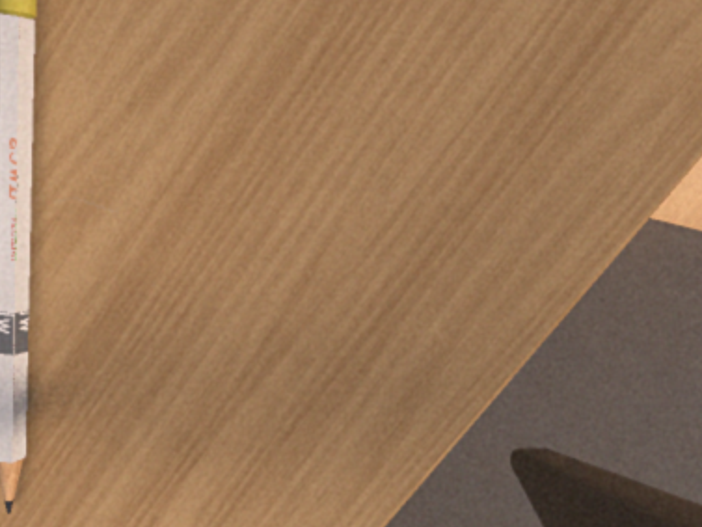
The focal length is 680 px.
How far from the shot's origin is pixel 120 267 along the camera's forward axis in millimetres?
167

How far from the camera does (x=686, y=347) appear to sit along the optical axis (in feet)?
2.31

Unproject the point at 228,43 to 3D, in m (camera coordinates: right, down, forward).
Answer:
(-0.029, -0.051, 0.160)

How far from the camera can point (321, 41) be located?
0.531 feet

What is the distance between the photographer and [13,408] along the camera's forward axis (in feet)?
0.54

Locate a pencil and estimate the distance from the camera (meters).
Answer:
[12,205], 0.154 meters

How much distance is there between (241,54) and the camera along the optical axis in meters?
0.16

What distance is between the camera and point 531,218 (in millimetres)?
174

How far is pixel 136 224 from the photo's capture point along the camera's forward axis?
0.17m

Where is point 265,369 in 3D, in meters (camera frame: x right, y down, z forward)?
(-0.023, 0.028, 0.176)

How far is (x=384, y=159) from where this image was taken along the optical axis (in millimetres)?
168

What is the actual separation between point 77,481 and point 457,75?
0.476 feet

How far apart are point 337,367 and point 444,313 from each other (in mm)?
31
